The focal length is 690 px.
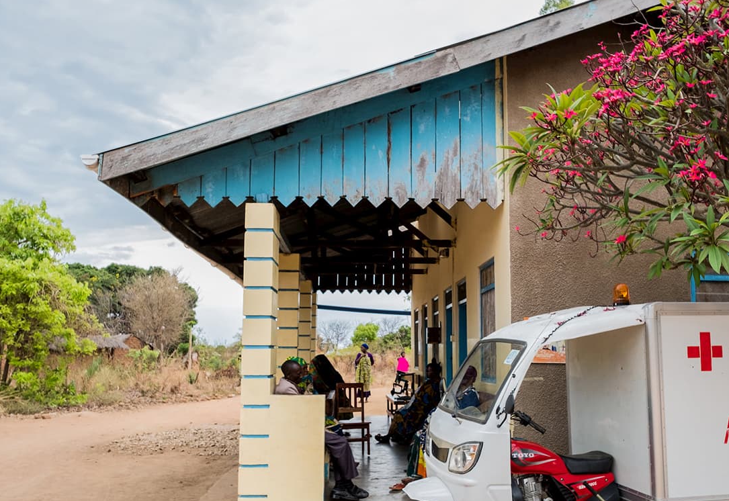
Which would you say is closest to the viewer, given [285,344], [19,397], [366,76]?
[366,76]

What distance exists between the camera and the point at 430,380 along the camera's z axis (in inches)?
387

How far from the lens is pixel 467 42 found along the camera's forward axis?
689 cm

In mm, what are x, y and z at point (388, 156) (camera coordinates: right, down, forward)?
(249, -969, 7266)

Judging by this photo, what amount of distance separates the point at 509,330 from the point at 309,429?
90.7 inches

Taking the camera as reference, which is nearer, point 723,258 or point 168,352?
point 723,258

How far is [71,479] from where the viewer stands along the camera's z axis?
10566 millimetres

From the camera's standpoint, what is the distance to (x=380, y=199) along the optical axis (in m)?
7.13

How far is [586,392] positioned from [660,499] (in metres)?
1.29

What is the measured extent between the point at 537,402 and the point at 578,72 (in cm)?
352

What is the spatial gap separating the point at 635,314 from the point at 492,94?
3.32m

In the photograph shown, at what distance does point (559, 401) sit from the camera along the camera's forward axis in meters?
6.96

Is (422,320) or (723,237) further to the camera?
(422,320)

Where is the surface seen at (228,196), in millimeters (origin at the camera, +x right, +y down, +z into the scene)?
(-1380, -543, 7148)

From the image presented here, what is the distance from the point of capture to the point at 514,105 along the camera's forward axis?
24.2ft

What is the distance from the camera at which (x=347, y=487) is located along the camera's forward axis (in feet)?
23.8

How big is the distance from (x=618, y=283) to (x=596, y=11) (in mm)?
2739

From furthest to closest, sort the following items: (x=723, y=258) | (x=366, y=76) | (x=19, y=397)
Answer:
(x=19, y=397) → (x=366, y=76) → (x=723, y=258)

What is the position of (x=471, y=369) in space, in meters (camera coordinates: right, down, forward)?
(0.87, 0.97, 5.56)

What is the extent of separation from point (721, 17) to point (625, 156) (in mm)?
1318

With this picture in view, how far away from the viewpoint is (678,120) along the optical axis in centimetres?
460

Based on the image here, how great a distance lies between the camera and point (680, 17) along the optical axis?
475cm

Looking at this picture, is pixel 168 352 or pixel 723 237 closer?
pixel 723 237
